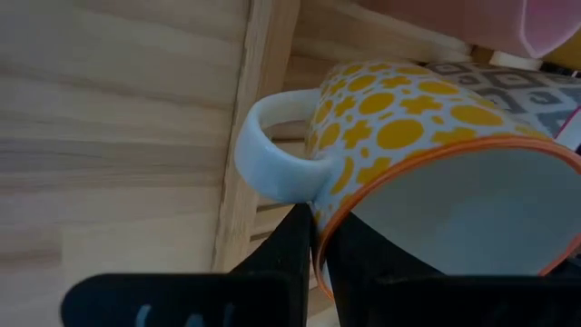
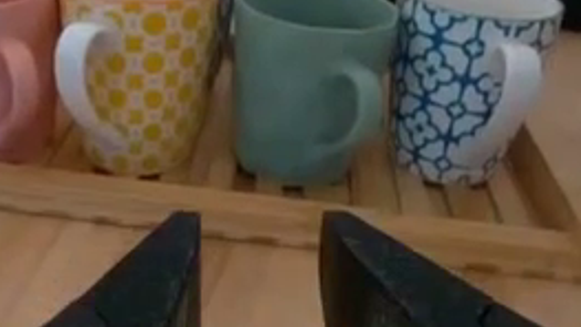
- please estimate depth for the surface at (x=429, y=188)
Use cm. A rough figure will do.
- 43 centimetres
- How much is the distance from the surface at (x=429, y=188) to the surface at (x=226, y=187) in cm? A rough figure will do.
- 12 centimetres
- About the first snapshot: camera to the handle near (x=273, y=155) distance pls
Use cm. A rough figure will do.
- 9 centimetres
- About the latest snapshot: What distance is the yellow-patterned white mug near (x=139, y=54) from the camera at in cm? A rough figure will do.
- 35 centimetres
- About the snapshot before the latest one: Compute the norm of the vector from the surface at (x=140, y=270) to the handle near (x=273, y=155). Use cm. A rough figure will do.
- 15 centimetres
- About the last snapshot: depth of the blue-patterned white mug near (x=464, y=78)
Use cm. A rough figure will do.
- 39 centimetres
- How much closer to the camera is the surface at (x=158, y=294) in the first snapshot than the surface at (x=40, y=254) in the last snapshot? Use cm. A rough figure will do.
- 30 centimetres
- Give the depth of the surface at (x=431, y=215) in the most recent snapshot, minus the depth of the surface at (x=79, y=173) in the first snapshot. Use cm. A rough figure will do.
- 27 centimetres
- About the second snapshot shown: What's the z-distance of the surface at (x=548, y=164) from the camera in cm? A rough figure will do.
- 42 centimetres
